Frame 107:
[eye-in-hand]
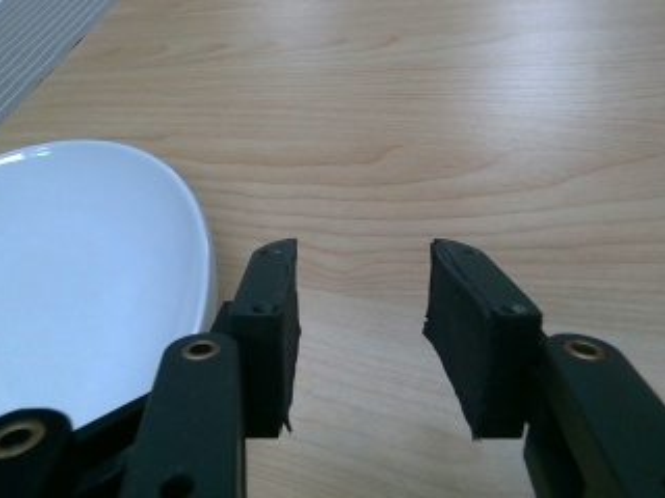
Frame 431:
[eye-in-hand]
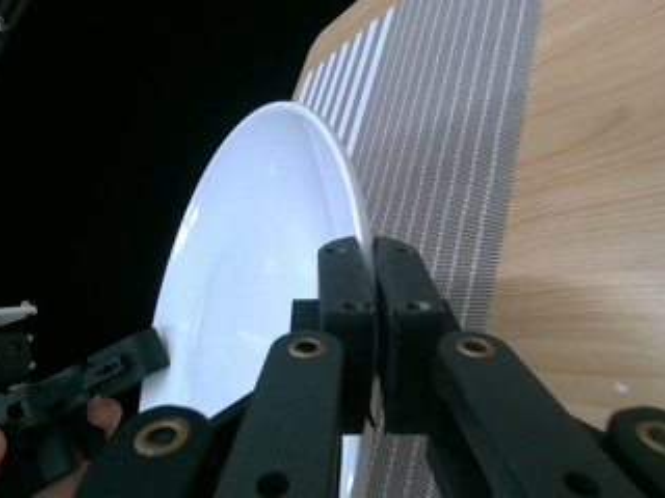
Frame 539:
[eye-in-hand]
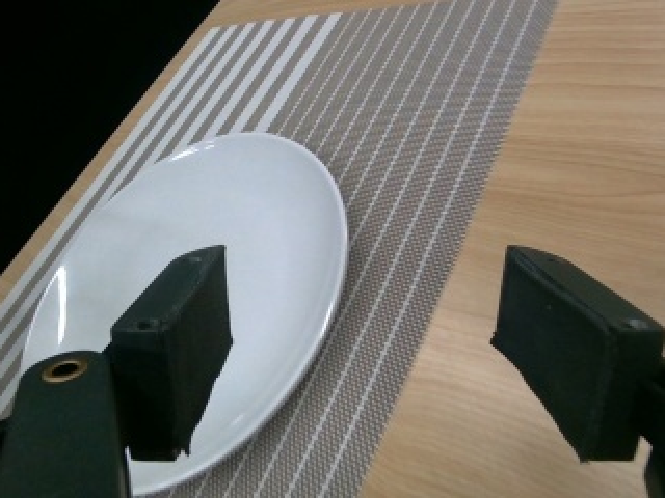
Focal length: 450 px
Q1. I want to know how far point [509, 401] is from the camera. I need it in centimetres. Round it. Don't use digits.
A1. sixteen centimetres

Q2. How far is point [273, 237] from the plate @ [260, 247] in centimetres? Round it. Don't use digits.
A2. one centimetre

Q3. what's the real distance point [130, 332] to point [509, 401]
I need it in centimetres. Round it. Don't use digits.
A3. fourteen centimetres

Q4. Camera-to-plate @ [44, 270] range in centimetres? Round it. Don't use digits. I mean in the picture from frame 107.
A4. twenty-one centimetres

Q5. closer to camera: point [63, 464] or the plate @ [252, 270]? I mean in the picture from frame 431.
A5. the plate @ [252, 270]

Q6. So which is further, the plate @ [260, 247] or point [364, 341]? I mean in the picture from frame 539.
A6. the plate @ [260, 247]

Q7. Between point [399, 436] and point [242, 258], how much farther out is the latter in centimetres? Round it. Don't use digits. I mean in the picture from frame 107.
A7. five centimetres

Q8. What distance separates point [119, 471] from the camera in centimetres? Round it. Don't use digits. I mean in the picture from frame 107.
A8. six centimetres

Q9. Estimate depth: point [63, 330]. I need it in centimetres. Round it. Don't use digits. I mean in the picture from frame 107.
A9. nineteen centimetres

